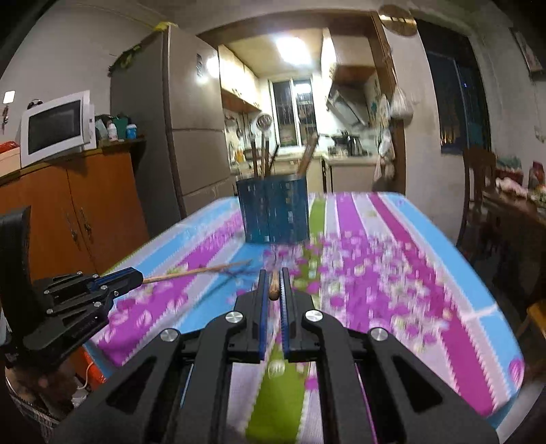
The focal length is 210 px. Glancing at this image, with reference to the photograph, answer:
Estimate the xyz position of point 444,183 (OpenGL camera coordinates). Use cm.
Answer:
(140.1, 35.3, -127.6)

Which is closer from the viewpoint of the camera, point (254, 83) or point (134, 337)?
point (134, 337)

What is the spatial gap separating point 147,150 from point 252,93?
95.61 inches

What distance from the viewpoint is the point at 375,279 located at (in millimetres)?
292

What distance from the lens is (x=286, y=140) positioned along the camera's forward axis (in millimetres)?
3541

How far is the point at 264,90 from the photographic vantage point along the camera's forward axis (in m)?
3.191

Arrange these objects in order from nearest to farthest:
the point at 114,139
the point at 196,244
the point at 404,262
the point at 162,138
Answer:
the point at 404,262 < the point at 196,244 < the point at 114,139 < the point at 162,138

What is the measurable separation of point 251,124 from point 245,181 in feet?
11.309

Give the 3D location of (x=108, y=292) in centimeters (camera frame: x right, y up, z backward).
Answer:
(-14.5, -5.8, -13.3)

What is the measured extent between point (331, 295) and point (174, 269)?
305mm

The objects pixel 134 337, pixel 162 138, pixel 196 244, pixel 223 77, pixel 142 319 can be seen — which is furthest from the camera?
pixel 223 77

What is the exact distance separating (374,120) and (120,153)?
222.7 cm

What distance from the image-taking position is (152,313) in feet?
0.875

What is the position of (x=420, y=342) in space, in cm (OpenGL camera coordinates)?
(16.6, -13.2, -16.7)

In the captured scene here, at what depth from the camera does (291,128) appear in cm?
346.0

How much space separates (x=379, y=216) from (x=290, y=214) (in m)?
0.285

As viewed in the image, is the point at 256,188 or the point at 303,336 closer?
the point at 303,336

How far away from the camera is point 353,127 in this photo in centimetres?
246.4

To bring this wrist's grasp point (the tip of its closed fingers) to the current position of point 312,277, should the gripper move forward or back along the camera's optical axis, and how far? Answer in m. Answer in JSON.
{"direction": "forward", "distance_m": 0.195}

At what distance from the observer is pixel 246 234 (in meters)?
0.467

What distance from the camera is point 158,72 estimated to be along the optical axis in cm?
77.0

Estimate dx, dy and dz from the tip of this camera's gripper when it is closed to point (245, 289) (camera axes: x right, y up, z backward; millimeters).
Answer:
(-46, -62, -186)

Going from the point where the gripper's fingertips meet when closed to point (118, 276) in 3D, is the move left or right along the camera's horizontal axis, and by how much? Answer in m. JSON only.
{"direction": "left", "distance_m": 0.152}

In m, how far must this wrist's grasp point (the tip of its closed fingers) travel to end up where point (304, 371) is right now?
0.122

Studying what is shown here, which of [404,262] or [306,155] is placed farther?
[306,155]

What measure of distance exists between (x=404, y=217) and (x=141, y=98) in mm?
1377

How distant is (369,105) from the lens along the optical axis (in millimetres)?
1878
